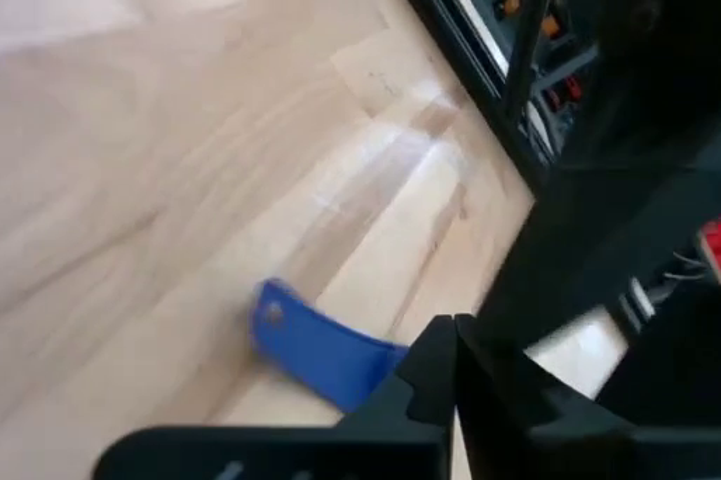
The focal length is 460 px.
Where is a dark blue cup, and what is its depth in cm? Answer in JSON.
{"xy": [313, 348], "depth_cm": 19.2}
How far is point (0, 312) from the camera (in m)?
0.124
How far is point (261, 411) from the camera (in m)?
0.170
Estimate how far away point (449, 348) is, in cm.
8.5
